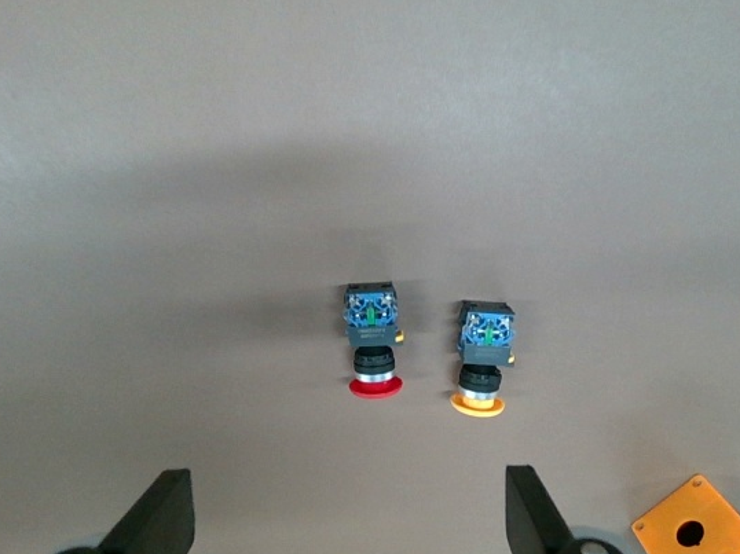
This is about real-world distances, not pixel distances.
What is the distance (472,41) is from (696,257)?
217 mm

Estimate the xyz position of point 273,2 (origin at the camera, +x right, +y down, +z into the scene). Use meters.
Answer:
(-0.061, -0.173, 0.336)

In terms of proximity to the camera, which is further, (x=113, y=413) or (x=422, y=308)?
(x=113, y=413)

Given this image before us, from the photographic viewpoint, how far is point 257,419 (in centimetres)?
41.3

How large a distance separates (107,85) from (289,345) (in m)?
0.21

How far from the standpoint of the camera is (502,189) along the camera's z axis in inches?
14.22

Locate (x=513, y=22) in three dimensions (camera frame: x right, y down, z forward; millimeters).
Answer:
(91, -161, 334)

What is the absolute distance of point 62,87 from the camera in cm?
35.3

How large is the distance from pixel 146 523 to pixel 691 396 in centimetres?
40.7

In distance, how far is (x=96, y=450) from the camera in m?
0.42

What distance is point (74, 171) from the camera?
14.45 inches

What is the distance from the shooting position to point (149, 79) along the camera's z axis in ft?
1.15

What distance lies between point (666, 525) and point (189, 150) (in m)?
0.45

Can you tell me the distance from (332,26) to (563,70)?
5.94 inches

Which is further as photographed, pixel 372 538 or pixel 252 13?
pixel 372 538

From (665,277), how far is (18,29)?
464mm

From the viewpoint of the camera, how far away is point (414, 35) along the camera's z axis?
1.108ft

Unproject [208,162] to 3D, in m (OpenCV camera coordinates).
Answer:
(-0.109, -0.077, 0.363)

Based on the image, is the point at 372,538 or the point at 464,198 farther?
the point at 372,538

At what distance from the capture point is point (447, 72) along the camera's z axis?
34.3 cm

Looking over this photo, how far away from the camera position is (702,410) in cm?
40.0
